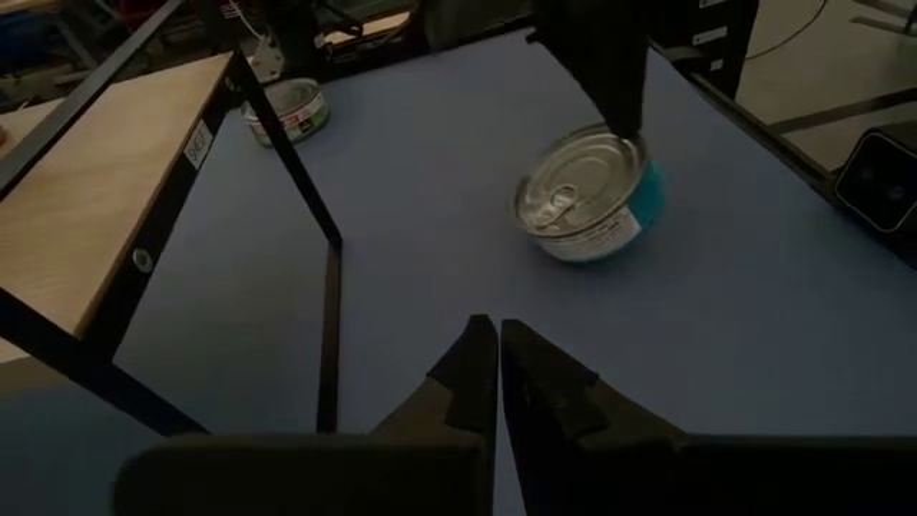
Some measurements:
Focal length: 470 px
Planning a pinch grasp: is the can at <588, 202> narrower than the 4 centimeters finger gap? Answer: No
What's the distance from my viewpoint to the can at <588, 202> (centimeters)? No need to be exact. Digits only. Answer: 26
